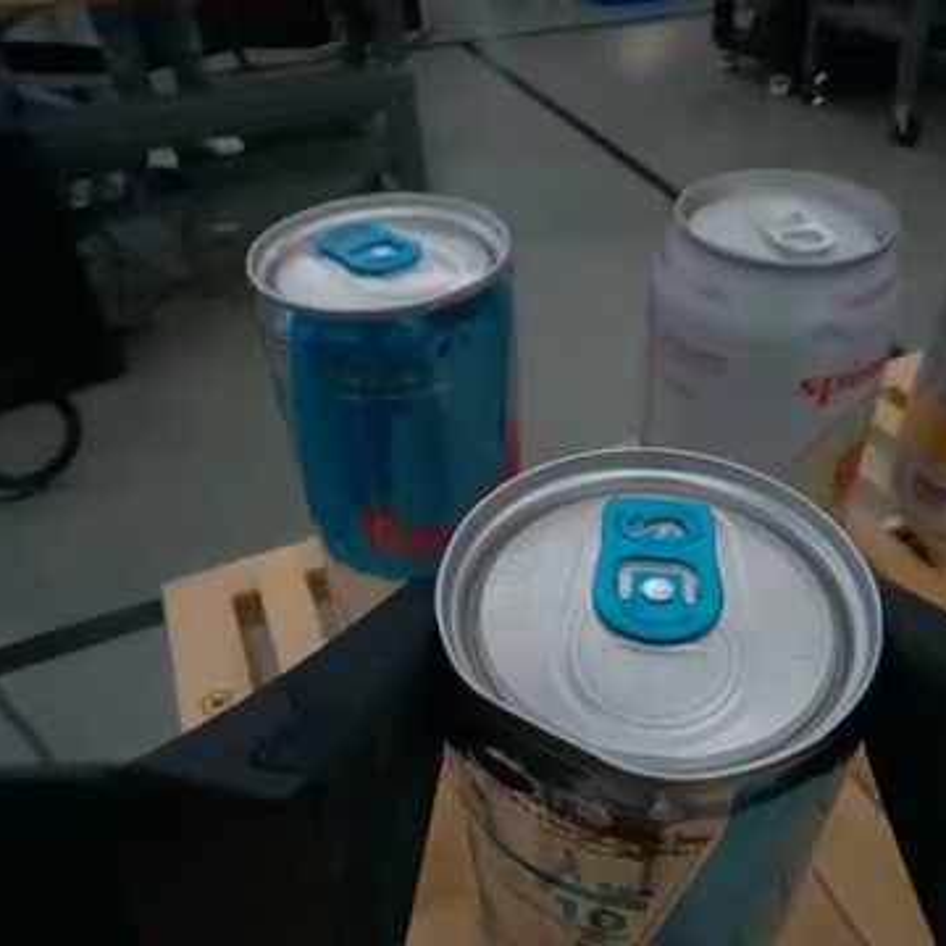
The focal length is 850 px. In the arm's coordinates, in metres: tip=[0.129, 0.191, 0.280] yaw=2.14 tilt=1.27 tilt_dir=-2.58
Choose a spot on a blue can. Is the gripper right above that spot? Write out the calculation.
Blue can: at (647, 710)
Going straight down, the gripper lands at: (664, 629)
Error right in the image: about -0.004 m
Error up in the image: about -0.023 m
Image right, in the arm's axes = (cos(yaw), sin(yaw)) = (cos(2.14), sin(2.14)) = (-0.539, 0.842)
Image up, in the arm's axes = (-sin(yaw), cos(yaw)) = (-0.842, -0.539)
Move = error right * image right + error up * image up = -0.004 * (-0.539, 0.842) + (-0.023) * (-0.842, -0.539) = (0.022, 0.009) m
Target = tip + move = (0.129, 0.191) + (0.022, 0.009) = (0.151, 0.200) m
Length of the move = sqrt(0.022^2 + 0.009^2) = 0.024 m
Lined up (within 0.02 m)? 0.024 >= 0.02, so no
